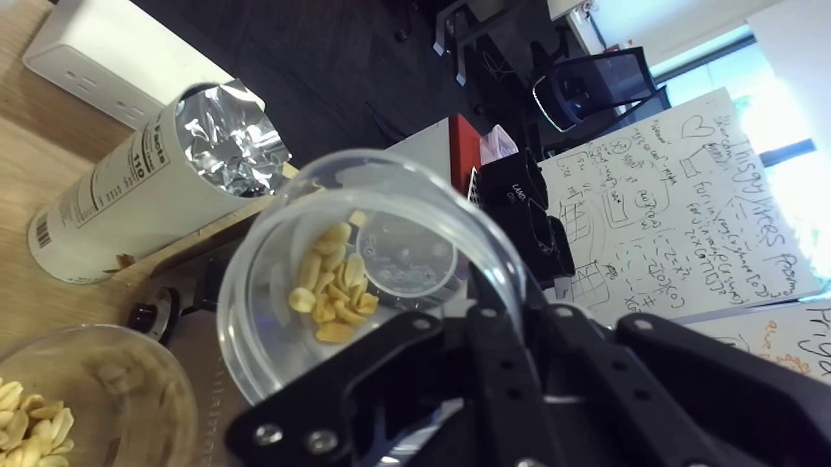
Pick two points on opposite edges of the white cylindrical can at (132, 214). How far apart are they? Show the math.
Real size ≈ 6.0 cm
Opposite edges: (97, 164), (158, 250)
Size in pixels = √((158 − 97)² + (250 − 164)²) = 105 px
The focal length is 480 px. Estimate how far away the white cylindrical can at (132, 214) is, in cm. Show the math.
Depth = focal length × real size / size in pixels = 480 × 6.0 / 105 = 27.4 cm
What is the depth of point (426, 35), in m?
3.102
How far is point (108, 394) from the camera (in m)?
0.228
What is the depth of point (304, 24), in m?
2.106
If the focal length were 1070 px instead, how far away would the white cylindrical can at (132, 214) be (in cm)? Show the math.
Depth = focal length × real size / size in pixels = 1070 × 6.0 / 105 = 61.1 cm
